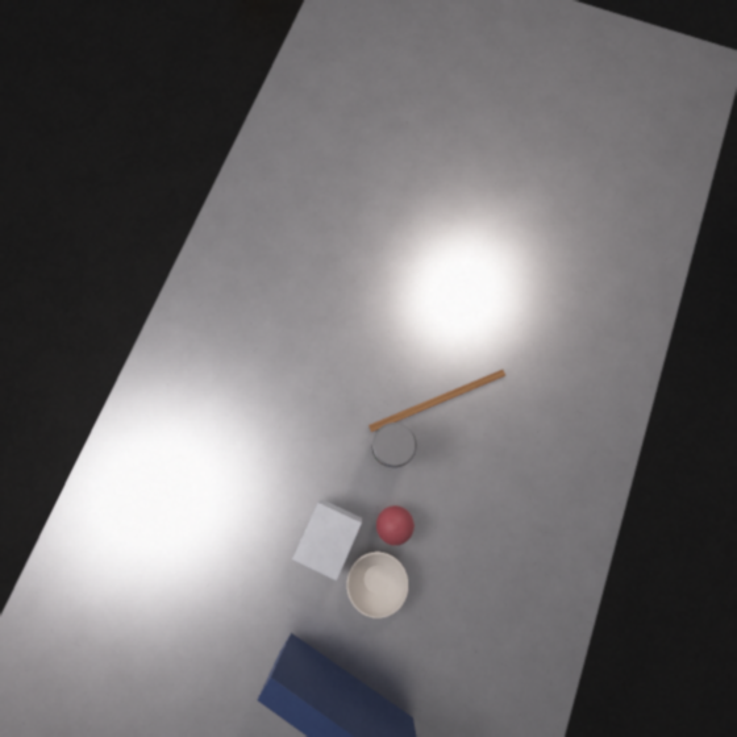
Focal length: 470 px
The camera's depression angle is 79°.
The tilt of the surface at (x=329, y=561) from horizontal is 0°.
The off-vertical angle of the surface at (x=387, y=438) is 90°.
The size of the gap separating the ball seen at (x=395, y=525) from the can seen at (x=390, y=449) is 0.07 metres.
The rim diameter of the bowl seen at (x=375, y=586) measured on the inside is 0.10 metres.
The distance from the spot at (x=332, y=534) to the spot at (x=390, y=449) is 0.17 metres.
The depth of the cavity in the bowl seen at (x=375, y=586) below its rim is 0.04 metres.
